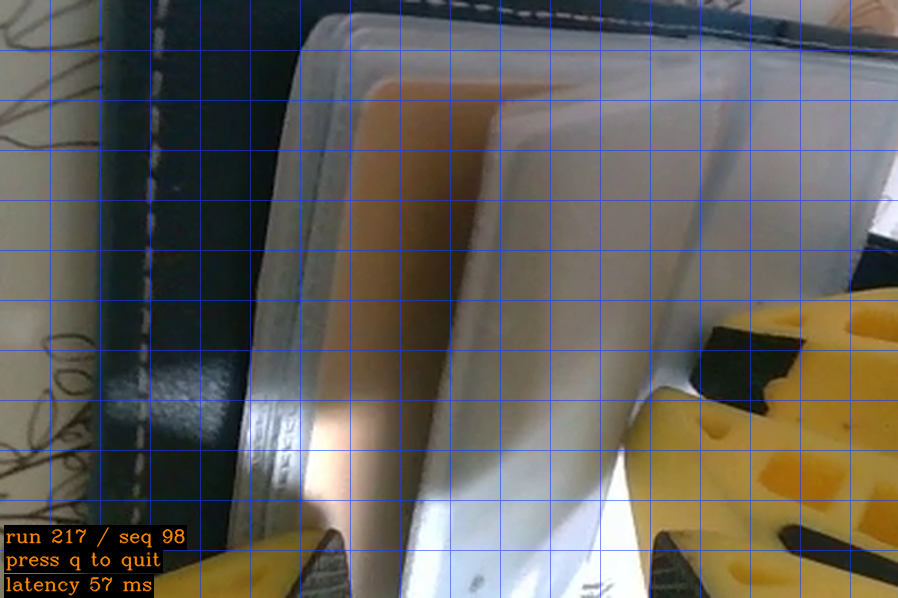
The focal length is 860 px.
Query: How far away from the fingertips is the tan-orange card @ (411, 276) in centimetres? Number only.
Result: 3.4
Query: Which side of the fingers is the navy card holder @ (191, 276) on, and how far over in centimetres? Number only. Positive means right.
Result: -2.7
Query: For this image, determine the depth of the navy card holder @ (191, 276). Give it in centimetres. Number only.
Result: 7.4
